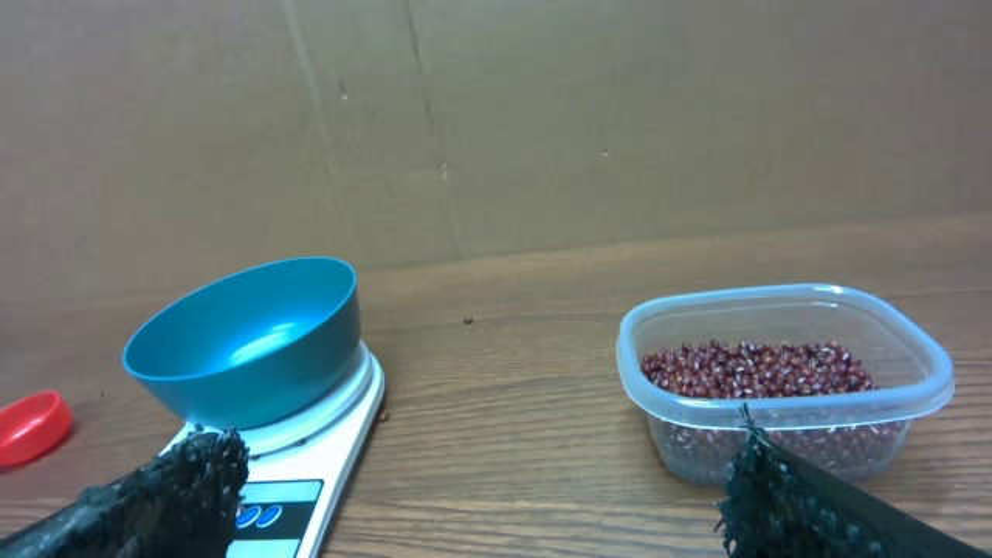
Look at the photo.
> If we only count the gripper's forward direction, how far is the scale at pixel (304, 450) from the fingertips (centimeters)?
18.9cm more.
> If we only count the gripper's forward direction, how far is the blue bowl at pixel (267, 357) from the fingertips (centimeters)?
18.8cm more.
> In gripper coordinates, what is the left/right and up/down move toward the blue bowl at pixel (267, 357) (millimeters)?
The in-plane displacement from the gripper axis to the blue bowl at pixel (267, 357) amounts to 140mm left and 103mm down.
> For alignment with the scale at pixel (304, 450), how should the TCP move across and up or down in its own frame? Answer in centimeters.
The sideways and vertical offset from the gripper's axis to the scale at pixel (304, 450) is 12.9cm left and 17.8cm down.
